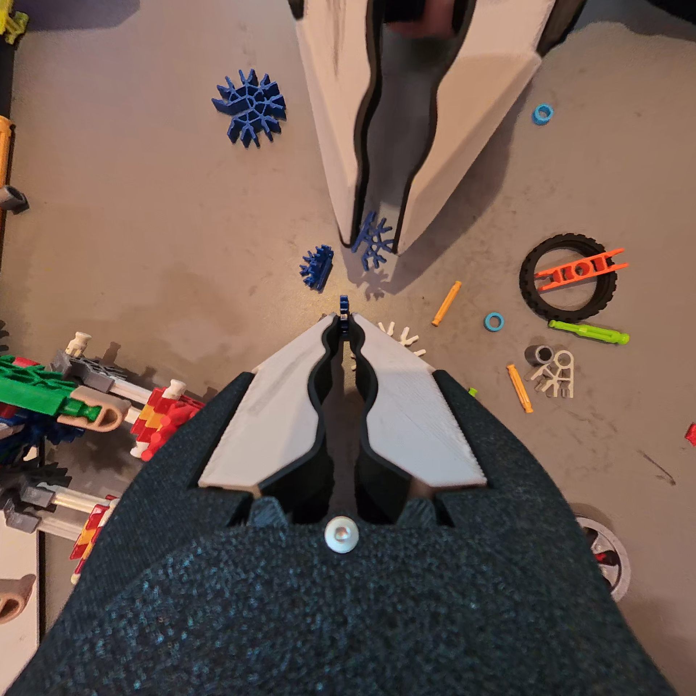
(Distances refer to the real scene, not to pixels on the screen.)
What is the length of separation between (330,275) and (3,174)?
0.182m

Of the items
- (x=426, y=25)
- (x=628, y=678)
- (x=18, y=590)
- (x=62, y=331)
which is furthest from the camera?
(x=62, y=331)

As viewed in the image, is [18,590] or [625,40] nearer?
[18,590]

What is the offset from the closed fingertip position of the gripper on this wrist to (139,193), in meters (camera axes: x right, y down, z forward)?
(-0.113, -0.068, 0.006)

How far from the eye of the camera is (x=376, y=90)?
9.0cm

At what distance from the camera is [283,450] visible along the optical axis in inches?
2.77

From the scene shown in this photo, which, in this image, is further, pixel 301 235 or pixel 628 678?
pixel 301 235

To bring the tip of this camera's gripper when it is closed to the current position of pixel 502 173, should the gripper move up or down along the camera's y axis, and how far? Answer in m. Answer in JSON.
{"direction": "up", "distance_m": 0.078}

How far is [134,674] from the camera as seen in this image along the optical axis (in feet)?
0.123

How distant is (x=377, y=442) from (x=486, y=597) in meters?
0.035

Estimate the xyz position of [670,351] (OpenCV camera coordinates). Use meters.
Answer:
(0.166, 0.002, 0.150)

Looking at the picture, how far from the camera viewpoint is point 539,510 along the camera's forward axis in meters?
0.058

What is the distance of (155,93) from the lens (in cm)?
16.0

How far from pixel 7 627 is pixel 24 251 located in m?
0.192

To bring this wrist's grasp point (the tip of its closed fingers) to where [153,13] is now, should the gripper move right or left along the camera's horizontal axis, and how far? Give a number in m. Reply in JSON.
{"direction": "left", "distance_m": 0.108}

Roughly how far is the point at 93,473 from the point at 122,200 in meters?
0.146

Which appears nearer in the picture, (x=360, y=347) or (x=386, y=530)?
(x=386, y=530)

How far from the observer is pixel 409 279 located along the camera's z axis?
154 mm

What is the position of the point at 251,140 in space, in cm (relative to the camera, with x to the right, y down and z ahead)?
(-5.2, -11.3, 15.9)

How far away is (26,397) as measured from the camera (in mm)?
81

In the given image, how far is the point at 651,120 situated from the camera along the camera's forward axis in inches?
6.11

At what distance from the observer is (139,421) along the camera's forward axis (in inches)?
4.77

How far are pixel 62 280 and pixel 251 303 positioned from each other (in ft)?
0.336

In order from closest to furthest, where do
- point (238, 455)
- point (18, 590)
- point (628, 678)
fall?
point (628, 678) < point (238, 455) < point (18, 590)

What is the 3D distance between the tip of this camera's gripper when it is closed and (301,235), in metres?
0.052

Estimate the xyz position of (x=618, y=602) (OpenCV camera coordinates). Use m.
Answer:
(0.135, 0.127, 0.146)

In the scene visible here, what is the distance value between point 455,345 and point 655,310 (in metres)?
0.105
